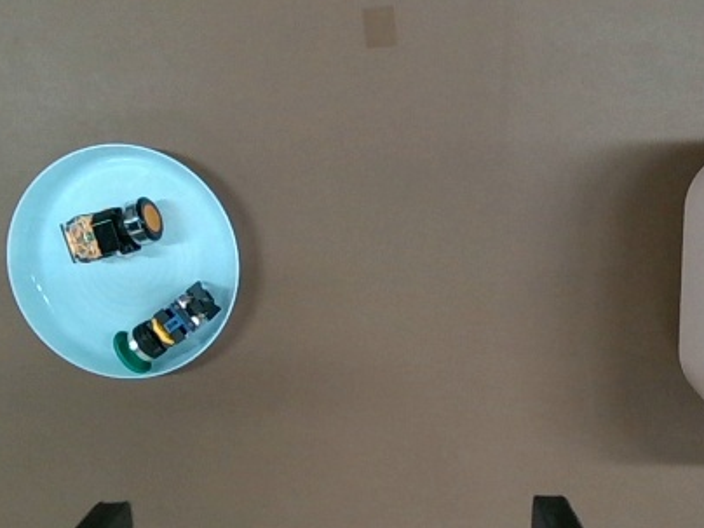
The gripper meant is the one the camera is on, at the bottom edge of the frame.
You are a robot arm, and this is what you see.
In the photo, does the light blue plate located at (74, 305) appear to the left of the hand?
=> yes
Would moving the gripper 30 inches in its pointing direction leave it still before the light blue plate?
=> no
